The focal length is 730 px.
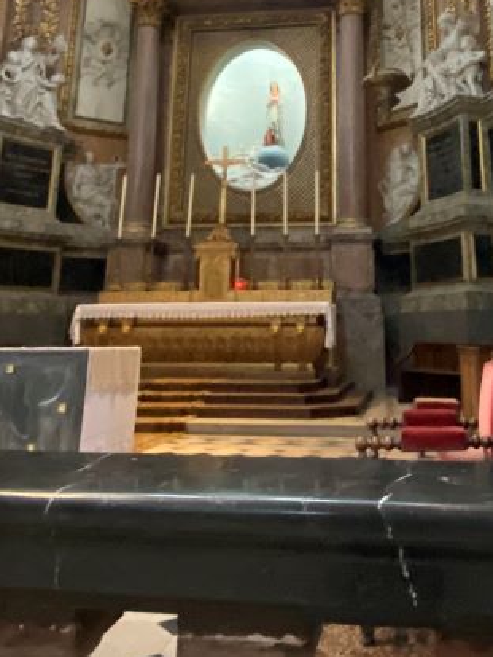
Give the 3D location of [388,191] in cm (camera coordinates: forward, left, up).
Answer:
(1047, -210, 203)

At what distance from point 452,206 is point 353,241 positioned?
1571 millimetres

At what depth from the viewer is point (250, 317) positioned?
26.1 ft

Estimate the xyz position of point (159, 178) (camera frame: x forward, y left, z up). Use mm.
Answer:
(11056, 1304, 2316)

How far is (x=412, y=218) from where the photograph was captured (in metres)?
9.80

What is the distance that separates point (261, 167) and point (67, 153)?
116 inches

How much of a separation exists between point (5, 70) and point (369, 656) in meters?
9.55

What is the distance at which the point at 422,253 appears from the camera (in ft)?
31.7

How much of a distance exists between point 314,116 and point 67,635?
1054cm

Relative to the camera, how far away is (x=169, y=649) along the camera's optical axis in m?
3.30

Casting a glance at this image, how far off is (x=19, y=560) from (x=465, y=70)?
9.29 m

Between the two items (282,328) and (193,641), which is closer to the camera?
(193,641)

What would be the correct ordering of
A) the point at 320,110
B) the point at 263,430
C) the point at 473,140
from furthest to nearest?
the point at 320,110, the point at 473,140, the point at 263,430

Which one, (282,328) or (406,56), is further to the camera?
(406,56)

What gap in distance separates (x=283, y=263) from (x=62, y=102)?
13.7 ft

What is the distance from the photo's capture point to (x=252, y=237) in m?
10.4

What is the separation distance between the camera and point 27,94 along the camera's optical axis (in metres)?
10.4

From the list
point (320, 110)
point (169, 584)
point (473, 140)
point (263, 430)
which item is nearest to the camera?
point (169, 584)

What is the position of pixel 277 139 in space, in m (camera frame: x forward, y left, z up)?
(10.52, -0.46, 2.82)

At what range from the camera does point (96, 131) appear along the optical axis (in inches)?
441

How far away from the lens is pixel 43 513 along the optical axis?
34.5 inches

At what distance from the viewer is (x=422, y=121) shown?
9500 mm
